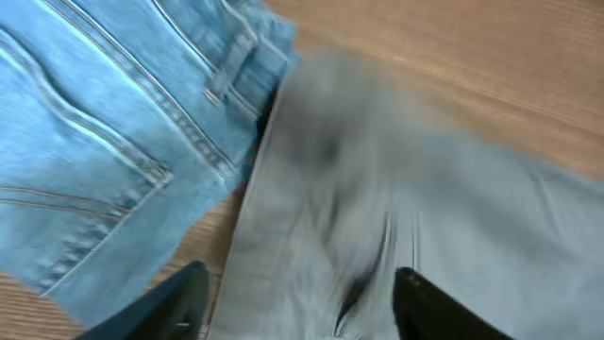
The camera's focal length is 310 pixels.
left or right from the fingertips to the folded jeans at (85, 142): Left
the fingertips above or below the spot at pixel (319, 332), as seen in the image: Above
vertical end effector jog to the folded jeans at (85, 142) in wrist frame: Up by 8 mm
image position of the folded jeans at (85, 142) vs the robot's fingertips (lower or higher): Higher
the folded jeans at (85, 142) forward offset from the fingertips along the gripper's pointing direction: 97 mm
